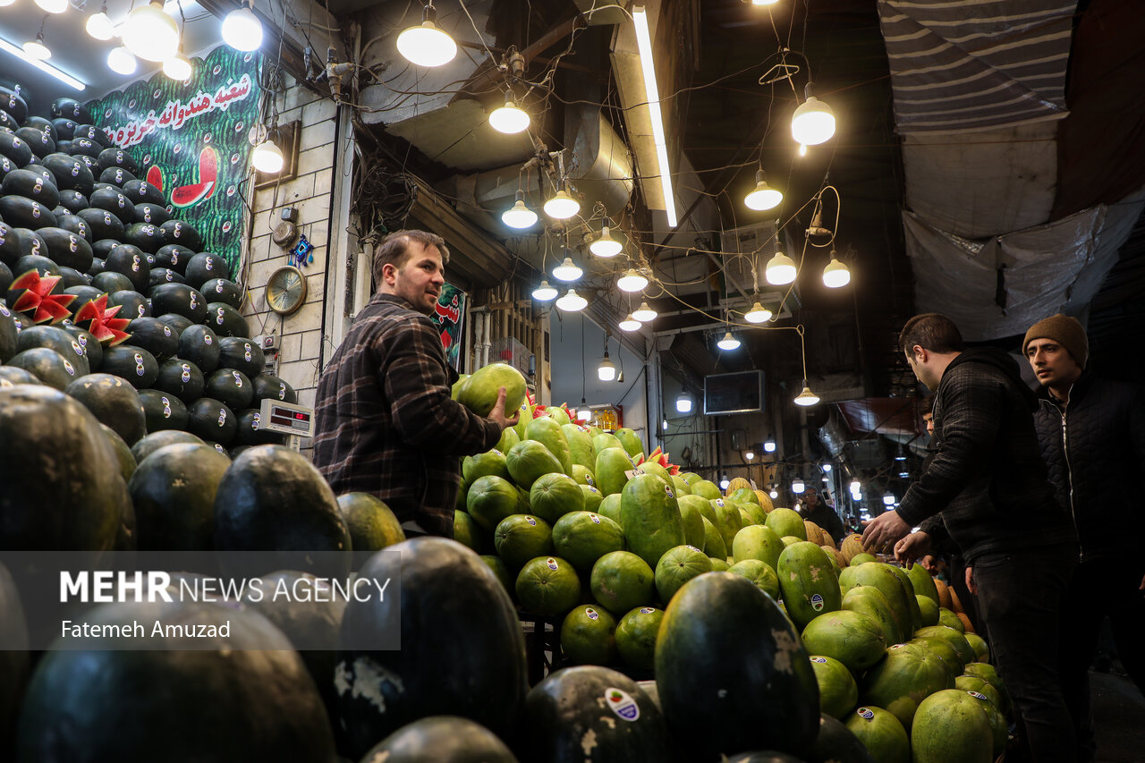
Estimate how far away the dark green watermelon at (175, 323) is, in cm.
546.1
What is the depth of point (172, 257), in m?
6.49
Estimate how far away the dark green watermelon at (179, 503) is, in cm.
81.5
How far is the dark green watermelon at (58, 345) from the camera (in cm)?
222.8
